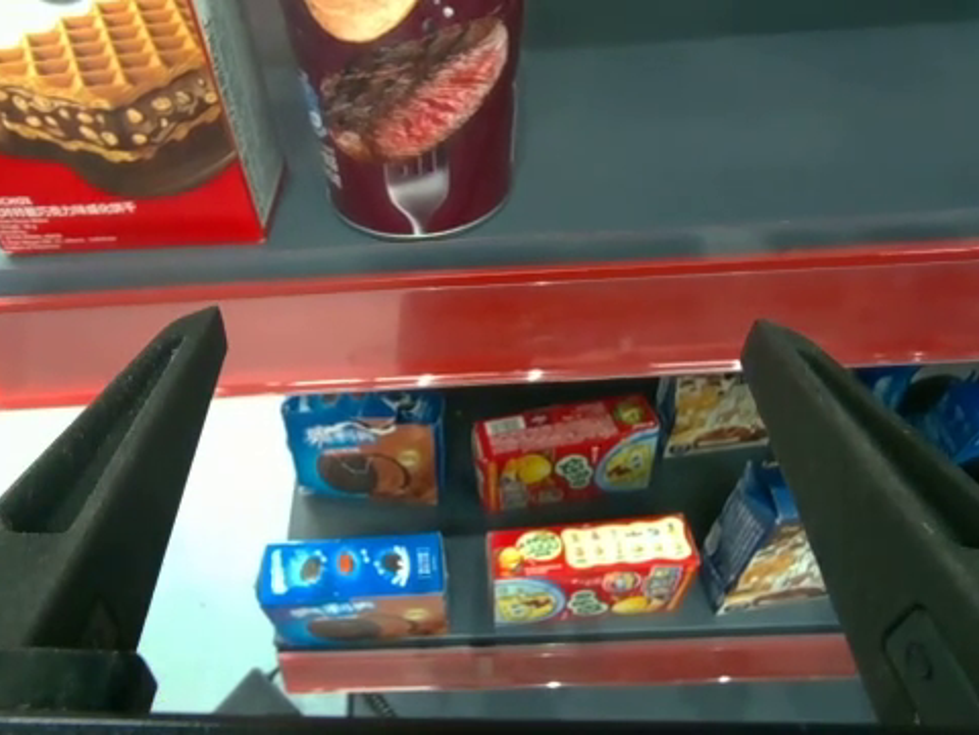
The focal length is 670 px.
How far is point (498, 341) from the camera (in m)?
0.227
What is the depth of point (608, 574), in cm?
43.2
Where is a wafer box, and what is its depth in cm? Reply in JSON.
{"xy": [84, 105], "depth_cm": 18.6}
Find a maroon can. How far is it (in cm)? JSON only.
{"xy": [404, 60], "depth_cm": 17.8}
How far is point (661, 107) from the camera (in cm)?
26.7
